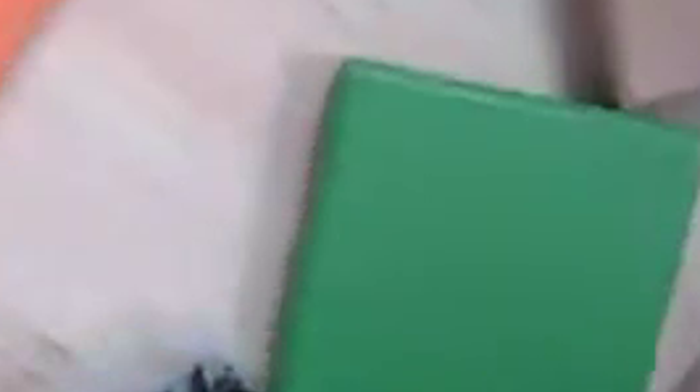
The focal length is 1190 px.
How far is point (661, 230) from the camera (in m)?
0.124
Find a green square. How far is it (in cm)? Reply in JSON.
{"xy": [482, 269], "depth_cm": 12.4}
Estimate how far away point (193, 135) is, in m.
0.129
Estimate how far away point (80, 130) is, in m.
0.128
